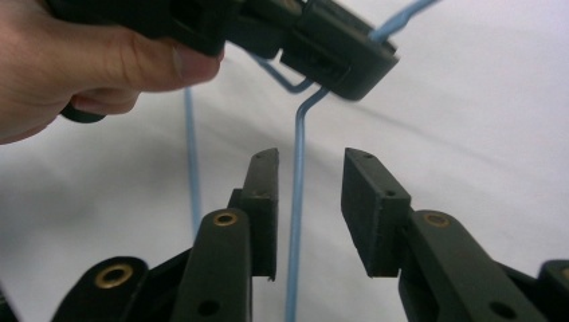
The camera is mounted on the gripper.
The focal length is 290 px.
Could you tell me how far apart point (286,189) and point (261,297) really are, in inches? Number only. 2.4
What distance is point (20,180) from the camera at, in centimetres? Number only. 22.2
